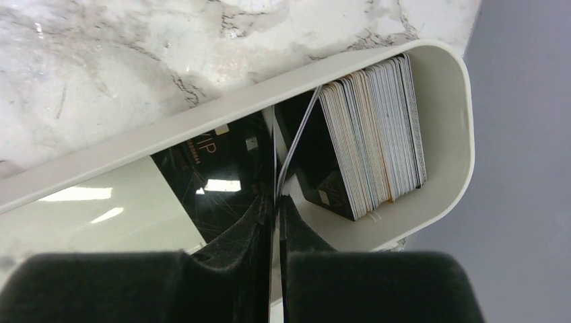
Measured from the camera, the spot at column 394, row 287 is 3.1 centimeters away.
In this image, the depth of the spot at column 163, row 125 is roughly 16.4 centimeters.
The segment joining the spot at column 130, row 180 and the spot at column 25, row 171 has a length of 5.5 centimeters.
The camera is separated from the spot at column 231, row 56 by 18.5 centimeters.
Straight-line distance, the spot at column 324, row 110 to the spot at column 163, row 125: 9.0 centimeters.
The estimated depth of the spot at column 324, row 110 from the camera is 15.4 centimeters.
